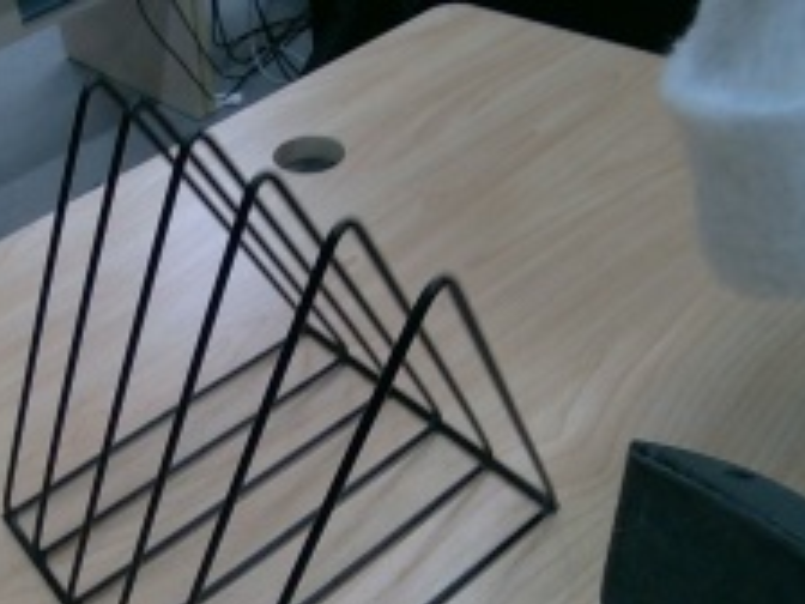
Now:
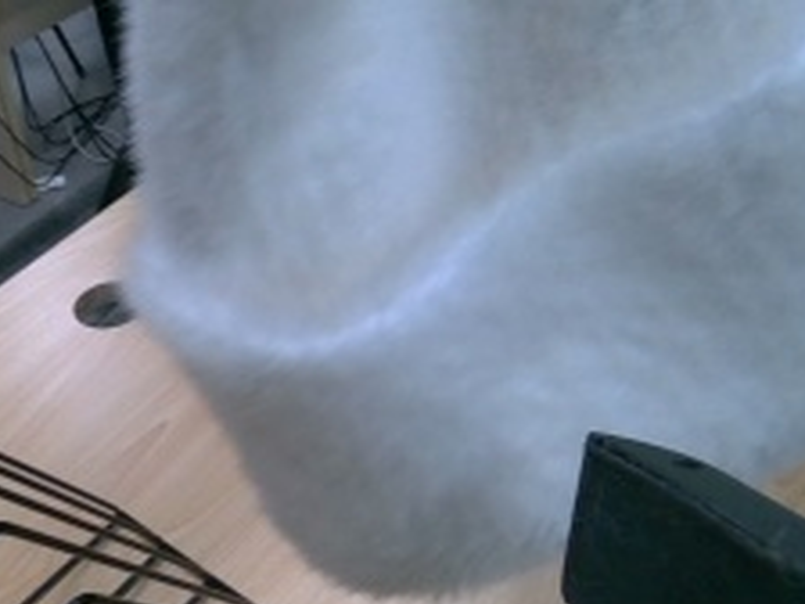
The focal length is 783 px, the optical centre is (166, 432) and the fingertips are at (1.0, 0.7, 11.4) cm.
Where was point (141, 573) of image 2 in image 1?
[343, 360]
